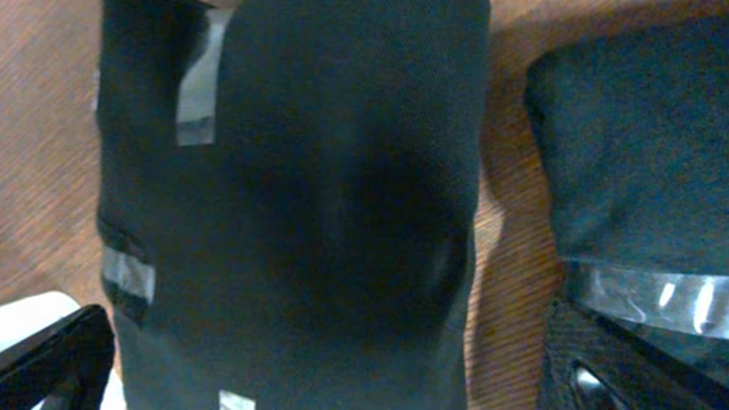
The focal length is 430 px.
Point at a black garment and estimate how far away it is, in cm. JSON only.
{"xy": [294, 224], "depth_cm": 12.1}
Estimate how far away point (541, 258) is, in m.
0.15
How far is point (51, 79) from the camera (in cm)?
20.6
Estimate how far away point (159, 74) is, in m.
0.13
